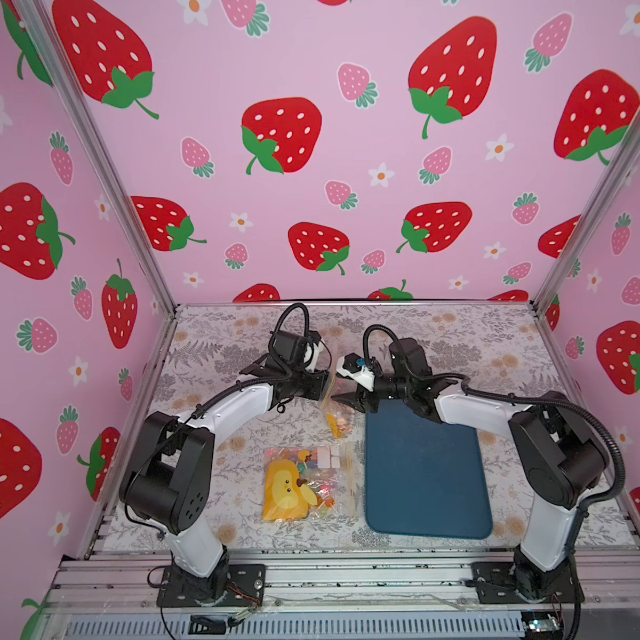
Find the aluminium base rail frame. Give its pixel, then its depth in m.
(448, 586), 0.765 m
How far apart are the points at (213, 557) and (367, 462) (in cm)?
39.4
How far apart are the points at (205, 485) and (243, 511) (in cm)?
40.3
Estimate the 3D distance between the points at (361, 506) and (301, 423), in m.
0.250
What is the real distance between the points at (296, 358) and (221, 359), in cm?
43.9
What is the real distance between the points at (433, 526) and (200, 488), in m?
0.538
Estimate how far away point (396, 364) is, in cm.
76.3
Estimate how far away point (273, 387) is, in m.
0.657
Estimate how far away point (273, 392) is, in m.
0.662
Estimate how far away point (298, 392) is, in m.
0.801
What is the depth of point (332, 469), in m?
0.899
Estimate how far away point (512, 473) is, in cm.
90.3
